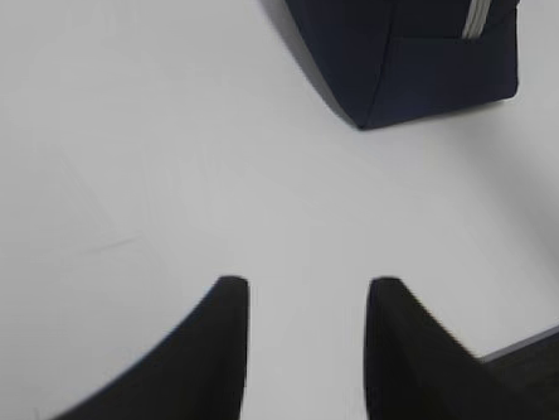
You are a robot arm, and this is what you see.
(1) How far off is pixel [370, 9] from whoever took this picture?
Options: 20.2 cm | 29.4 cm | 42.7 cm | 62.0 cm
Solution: 42.7 cm
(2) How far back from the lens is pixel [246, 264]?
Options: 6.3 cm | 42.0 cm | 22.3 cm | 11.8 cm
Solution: 42.0 cm
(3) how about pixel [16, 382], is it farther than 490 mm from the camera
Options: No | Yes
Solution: No
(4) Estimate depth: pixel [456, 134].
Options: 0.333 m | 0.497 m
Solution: 0.497 m
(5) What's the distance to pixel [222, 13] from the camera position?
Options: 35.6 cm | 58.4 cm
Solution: 58.4 cm
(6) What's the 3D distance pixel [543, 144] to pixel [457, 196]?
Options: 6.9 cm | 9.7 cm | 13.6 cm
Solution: 9.7 cm
